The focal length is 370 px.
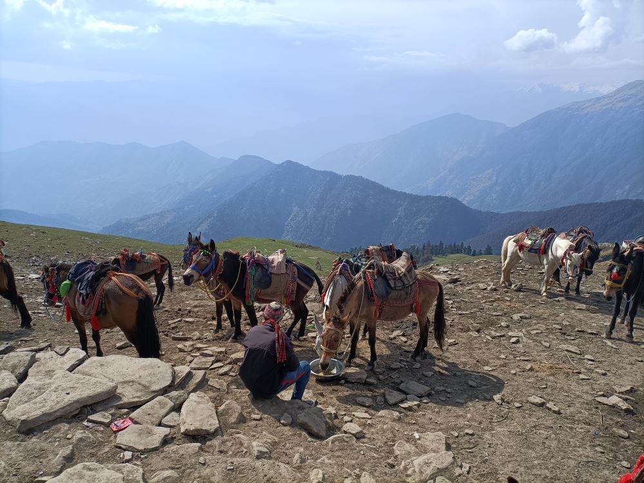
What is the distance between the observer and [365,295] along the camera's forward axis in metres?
7.86

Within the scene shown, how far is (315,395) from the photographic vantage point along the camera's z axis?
6859mm

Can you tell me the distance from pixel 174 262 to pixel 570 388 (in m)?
18.6

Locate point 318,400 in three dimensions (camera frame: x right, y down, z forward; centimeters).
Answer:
(-6, 288, 668)

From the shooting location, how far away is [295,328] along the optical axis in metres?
10.2

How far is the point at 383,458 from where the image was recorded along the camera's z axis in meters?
5.16

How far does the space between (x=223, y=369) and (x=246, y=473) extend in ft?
10.1

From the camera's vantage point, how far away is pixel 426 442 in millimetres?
5527

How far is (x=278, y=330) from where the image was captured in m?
6.10

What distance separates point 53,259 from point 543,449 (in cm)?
2099

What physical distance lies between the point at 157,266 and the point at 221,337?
14.6 feet

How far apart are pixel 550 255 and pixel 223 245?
73.3 ft

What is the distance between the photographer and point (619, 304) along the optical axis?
31.5 feet

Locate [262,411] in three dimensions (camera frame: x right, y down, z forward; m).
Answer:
(-0.96, 2.73, 5.95)

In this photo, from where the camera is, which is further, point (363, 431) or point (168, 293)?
point (168, 293)

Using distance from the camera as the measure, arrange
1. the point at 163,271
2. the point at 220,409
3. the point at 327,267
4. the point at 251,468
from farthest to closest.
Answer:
1. the point at 327,267
2. the point at 163,271
3. the point at 220,409
4. the point at 251,468

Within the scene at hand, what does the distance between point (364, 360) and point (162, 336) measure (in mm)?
5212

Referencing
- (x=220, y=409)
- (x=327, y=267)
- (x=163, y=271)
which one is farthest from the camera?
(x=327, y=267)

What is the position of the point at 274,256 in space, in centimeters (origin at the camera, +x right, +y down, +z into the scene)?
(-121, 39, 943)

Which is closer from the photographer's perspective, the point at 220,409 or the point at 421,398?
the point at 220,409

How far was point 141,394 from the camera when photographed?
5.70 m

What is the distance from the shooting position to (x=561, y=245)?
1274 centimetres

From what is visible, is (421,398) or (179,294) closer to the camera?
(421,398)
